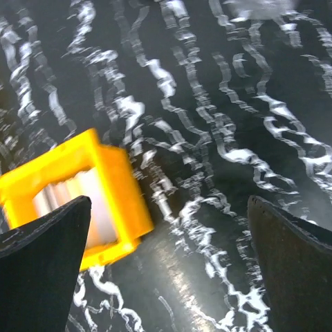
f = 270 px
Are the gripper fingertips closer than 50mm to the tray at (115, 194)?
no
